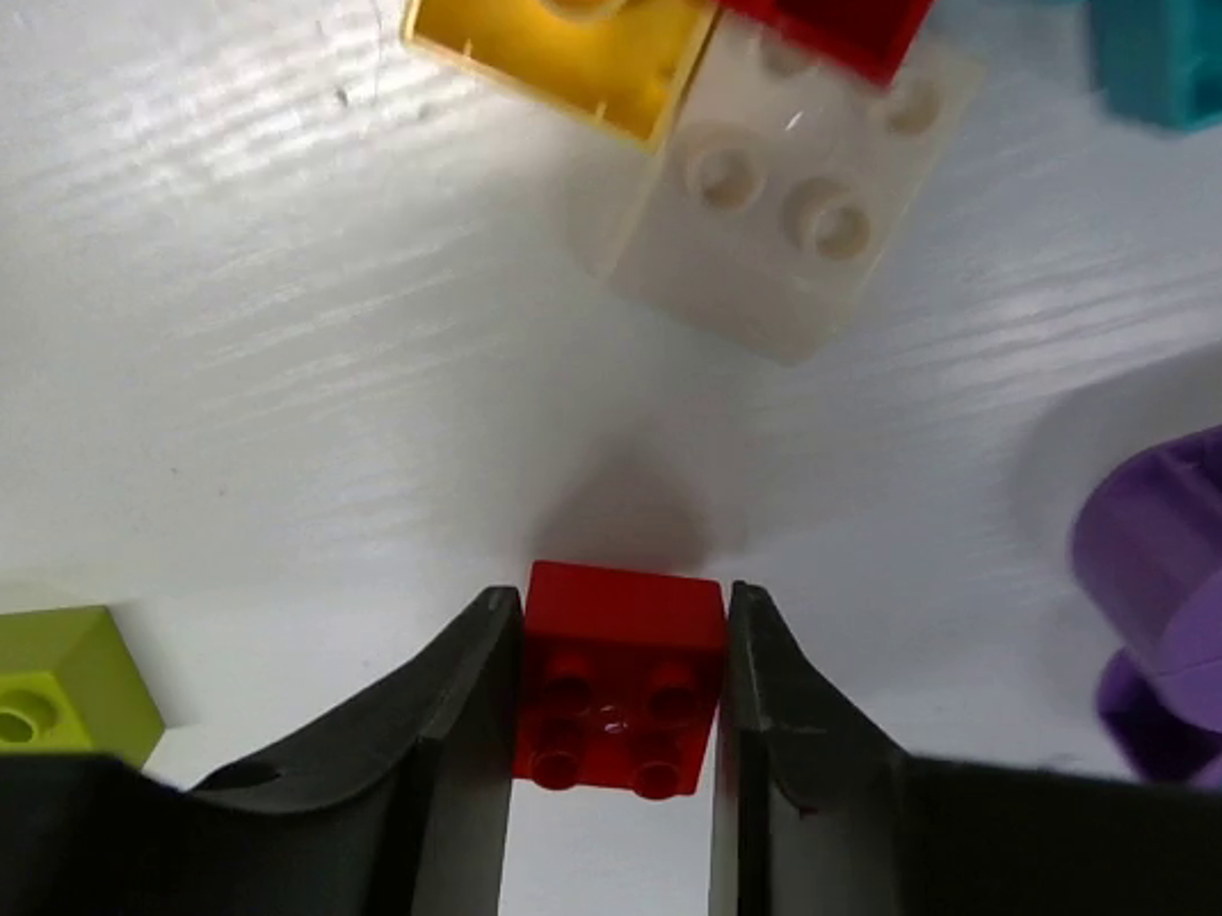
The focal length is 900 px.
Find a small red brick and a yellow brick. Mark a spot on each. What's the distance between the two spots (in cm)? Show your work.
Small red brick: pixel (617, 681), depth ≈ 13.3 cm
Yellow brick: pixel (553, 26), depth ≈ 10.2 cm
Offset across the image ≈ 8.1 cm
Depth offset = 13.3 - 10.2 = 3.1 cm
Straight-line distance = sqrt(offset across the image^2 + depth offset^2) = sqrt(8.1^2 + 3.1^2) = 8.7 cm
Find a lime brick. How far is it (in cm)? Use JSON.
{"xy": [7, 681], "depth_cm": 15.1}
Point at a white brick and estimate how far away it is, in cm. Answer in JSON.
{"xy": [782, 188], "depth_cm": 11.1}
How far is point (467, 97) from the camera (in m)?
0.123
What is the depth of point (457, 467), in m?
0.152
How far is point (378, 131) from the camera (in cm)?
12.5
